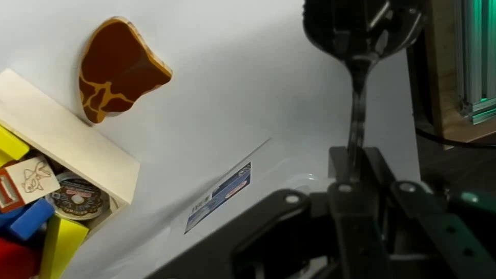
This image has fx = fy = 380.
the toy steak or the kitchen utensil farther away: toy steak
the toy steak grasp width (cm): 6.8
